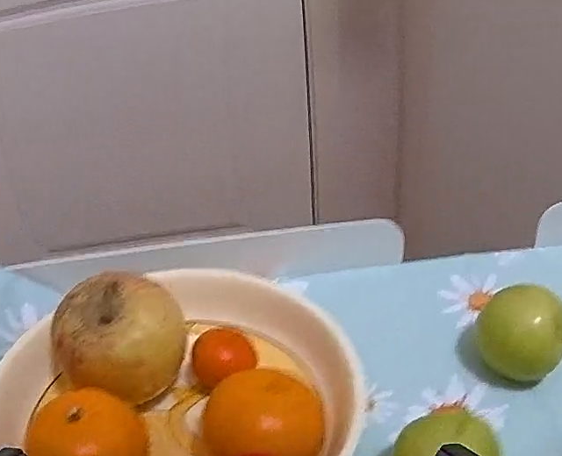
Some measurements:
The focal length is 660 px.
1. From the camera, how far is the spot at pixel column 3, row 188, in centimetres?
Looks like 129.9 centimetres.
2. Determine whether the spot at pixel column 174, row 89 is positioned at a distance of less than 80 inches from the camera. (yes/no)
Yes.
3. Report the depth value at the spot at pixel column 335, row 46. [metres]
The depth is 1.244 metres.
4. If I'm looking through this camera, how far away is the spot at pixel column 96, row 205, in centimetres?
136.0 centimetres from the camera.
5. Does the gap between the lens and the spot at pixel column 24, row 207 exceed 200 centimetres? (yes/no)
No.
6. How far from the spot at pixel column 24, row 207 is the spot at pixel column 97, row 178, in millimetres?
approx 176 millimetres
